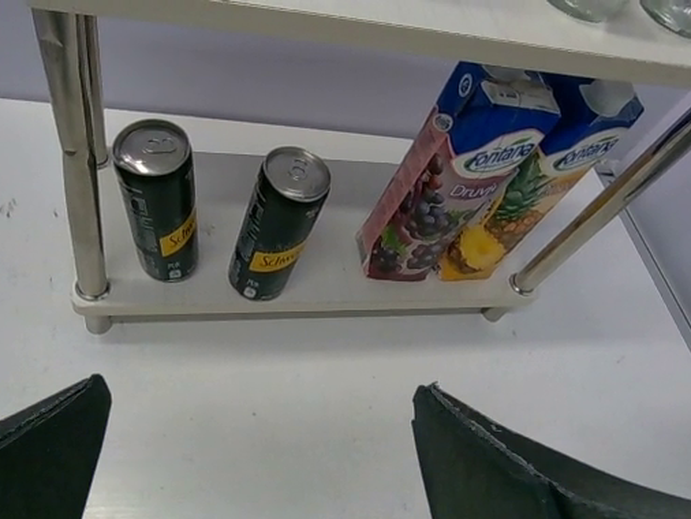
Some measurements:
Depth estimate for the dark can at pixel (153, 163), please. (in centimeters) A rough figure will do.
37 centimeters.
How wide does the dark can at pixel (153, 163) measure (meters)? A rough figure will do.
0.05 meters.
